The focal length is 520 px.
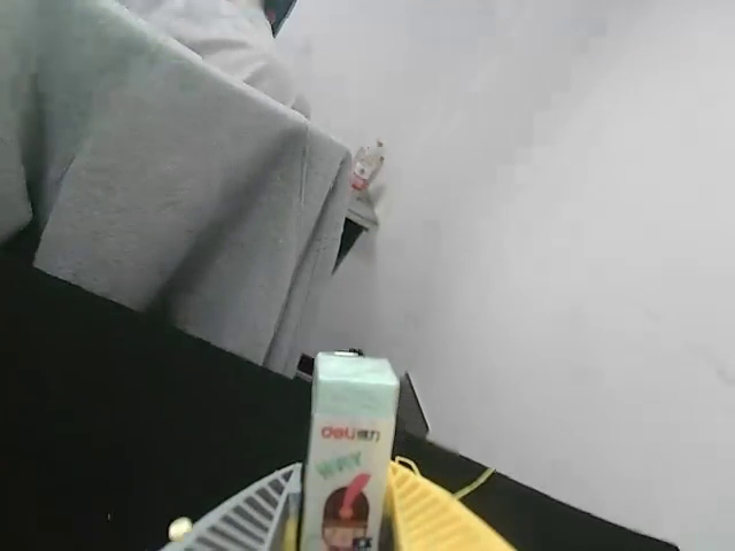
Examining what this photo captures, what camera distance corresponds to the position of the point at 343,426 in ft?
0.443

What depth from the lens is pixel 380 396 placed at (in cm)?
13.5

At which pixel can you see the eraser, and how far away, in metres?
(348, 459), 0.135 metres

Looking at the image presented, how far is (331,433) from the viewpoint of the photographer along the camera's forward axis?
0.135m
